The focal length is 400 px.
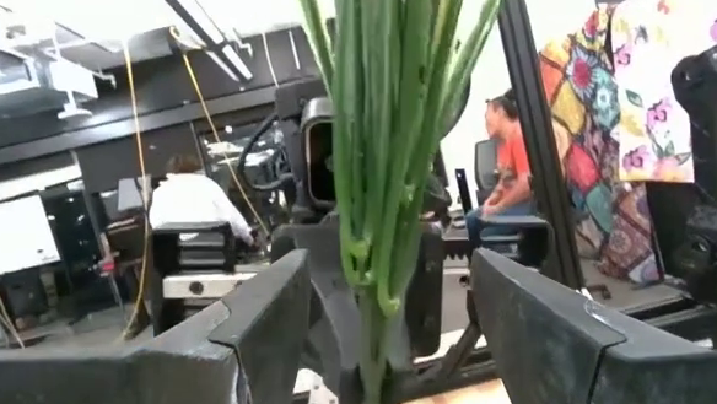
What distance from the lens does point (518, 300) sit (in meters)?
0.08

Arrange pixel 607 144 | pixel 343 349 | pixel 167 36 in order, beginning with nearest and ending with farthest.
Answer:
pixel 343 349
pixel 607 144
pixel 167 36

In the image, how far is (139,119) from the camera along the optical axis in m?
4.51

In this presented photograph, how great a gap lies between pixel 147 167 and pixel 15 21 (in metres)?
1.78

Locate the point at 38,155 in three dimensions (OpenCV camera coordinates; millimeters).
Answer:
(-3645, -532, 4434)

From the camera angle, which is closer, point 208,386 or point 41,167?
point 208,386

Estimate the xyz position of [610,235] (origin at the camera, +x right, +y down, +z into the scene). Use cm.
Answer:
(162.2, 21.3, 255.7)

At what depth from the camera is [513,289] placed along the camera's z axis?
0.08m

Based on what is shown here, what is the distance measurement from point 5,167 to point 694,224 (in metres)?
5.96

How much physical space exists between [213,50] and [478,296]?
3.58 meters

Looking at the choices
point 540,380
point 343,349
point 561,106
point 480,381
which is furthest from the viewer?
point 561,106

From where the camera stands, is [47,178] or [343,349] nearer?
[343,349]

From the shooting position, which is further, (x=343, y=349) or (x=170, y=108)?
(x=170, y=108)

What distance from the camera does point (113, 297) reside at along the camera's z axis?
4.58 metres

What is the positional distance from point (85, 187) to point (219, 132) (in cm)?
166.5

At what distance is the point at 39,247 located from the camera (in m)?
4.44

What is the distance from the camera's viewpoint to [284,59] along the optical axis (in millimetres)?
4536

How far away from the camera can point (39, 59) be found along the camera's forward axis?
371.4 cm

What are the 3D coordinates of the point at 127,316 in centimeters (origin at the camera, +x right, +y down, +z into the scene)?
(-264.6, 130.5, 448.1)

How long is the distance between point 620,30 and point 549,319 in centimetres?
260.0

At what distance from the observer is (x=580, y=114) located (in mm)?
2570

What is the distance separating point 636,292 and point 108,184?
16.686ft

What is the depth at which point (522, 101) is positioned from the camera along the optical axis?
602mm
